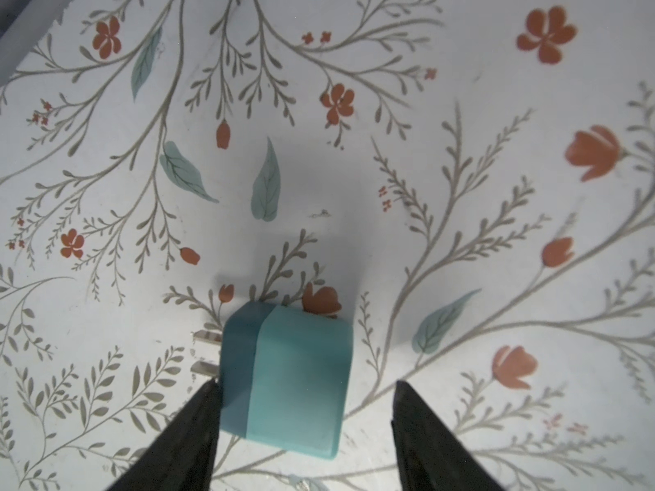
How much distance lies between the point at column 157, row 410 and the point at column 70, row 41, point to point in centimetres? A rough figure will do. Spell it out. Seventeen centimetres.
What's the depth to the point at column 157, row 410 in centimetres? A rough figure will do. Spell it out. Thirteen centimetres.
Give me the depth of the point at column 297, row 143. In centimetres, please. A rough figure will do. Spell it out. Eleven centimetres.
